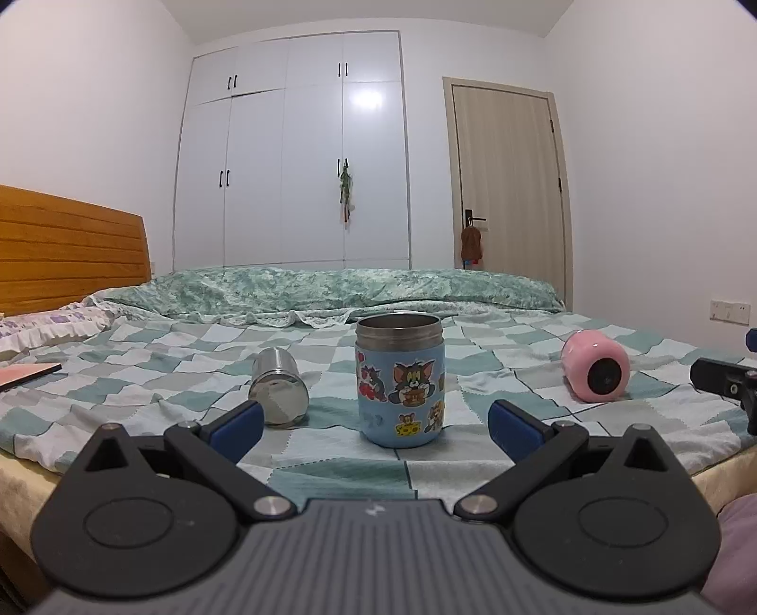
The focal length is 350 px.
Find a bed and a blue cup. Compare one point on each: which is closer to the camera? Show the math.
Bed: at (142, 379), depth ≈ 49.5 cm
Blue cup: at (400, 381), depth ≈ 28.8 cm
Depths: 28.8 < 49.5
Closer to the camera: blue cup
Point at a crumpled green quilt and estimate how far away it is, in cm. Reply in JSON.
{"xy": [331, 289], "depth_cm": 120.2}
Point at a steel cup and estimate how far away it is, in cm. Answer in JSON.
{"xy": [279, 393], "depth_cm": 35.0}
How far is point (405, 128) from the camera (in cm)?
223.4
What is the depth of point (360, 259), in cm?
232.3
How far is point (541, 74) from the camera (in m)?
2.19
